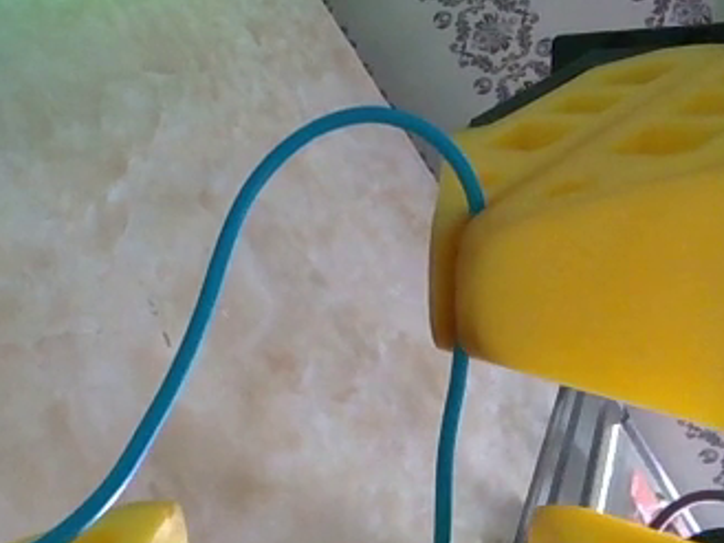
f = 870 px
Query: Does the camera see pixel (196, 181) from a shorter distance than pixel (273, 42)? Yes or no?
Result: Yes.
Query: Is it more than 40 inches from the camera to pixel (456, 34)? Yes or no?
Result: No.
Query: checking depth order, pixel (370, 506) or pixel (417, 361) nearer the camera?
Result: Pixel (370, 506).
Query: depth of pixel (665, 3)
Result: Approx. 23.7 inches.
Query: Give the depth of pixel (331, 106) relative to the camera.
Result: Approx. 21.5 inches.
Query: Please give distance of pixel (665, 3) from pixel (456, 34).
Result: Approx. 6.0 inches.
